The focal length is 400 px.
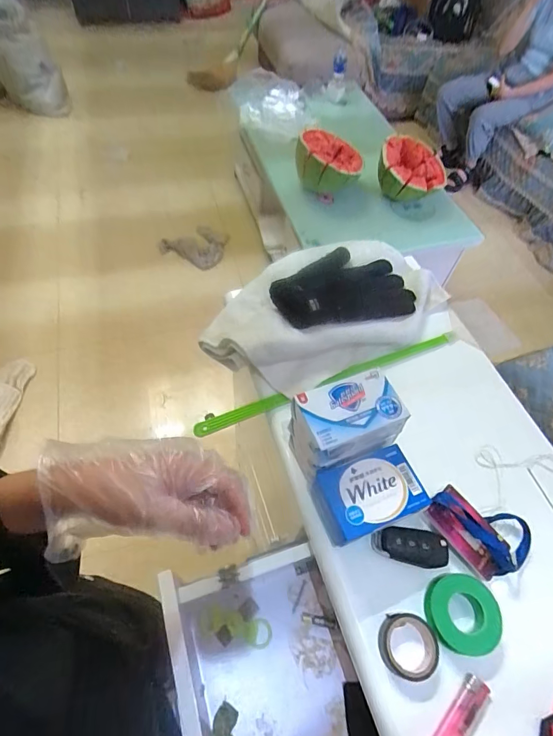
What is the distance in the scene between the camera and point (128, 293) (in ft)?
5.808

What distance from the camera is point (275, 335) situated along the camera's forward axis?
0.487 metres

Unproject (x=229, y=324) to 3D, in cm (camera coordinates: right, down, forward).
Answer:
(-6.1, -5.7, 52.0)

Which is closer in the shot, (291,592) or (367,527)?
(367,527)

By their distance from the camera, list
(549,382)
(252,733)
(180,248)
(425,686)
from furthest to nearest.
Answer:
(180,248) > (549,382) > (252,733) > (425,686)

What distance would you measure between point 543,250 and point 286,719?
2.652 metres

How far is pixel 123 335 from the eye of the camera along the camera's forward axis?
1.761 m

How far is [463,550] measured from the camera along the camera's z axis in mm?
419

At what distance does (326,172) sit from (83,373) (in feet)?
4.386

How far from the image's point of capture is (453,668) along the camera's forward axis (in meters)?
0.373

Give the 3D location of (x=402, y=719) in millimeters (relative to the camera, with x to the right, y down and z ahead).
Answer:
(109, 305, 348)

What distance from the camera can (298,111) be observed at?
2223mm

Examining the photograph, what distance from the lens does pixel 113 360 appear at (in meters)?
1.757

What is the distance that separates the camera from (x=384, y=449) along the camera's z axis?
41.2cm

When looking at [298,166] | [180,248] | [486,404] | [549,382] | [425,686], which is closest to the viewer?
[425,686]

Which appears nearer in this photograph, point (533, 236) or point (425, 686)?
point (425, 686)

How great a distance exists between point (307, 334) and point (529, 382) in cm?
111.5

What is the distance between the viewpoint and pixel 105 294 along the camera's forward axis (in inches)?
71.36

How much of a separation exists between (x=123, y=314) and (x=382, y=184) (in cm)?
121.5

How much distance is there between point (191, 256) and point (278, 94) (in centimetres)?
102.8

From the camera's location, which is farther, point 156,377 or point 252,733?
point 156,377

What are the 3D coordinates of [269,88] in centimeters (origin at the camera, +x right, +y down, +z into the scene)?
(-3.8, -153.2, 218.7)

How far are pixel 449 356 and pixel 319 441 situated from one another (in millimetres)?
296
